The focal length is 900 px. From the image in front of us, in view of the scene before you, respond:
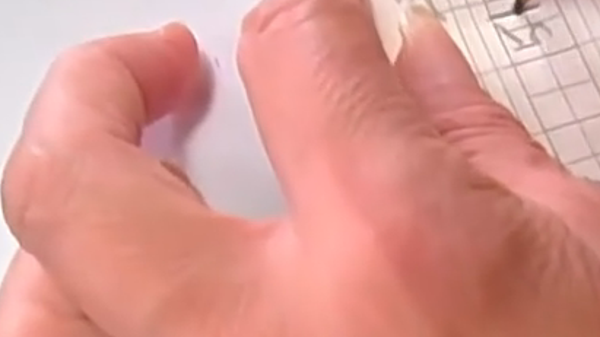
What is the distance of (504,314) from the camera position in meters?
0.09

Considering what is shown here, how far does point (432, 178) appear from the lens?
0.09 meters

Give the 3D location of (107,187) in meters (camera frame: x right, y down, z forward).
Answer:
(-0.023, 0.002, 0.111)

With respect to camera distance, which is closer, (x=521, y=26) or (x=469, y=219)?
(x=469, y=219)

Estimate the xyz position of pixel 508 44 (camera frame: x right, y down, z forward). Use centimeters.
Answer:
(3.8, -2.3, 16.4)

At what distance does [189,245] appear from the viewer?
107mm

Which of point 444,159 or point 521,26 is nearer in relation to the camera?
point 444,159

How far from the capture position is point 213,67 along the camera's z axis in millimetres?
162

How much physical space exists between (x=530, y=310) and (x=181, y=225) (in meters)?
0.04

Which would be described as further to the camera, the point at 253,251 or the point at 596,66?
the point at 596,66

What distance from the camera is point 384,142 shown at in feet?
0.32

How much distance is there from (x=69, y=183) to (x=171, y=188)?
12 millimetres

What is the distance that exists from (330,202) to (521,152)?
0.04 metres

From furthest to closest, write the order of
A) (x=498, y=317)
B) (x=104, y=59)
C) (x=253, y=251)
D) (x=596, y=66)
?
(x=596, y=66), (x=104, y=59), (x=253, y=251), (x=498, y=317)

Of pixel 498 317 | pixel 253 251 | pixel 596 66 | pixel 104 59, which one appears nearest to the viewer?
pixel 498 317

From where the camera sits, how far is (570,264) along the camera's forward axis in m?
0.09

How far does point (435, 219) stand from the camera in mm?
90

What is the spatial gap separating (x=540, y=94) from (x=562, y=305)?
0.256 feet

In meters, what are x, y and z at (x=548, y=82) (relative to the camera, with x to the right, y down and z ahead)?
(0.045, -0.016, 0.160)

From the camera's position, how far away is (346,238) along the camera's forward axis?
9.0 centimetres

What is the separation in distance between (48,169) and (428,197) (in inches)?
1.88

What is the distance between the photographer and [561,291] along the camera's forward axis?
0.09 meters

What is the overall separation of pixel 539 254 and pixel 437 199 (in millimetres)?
12
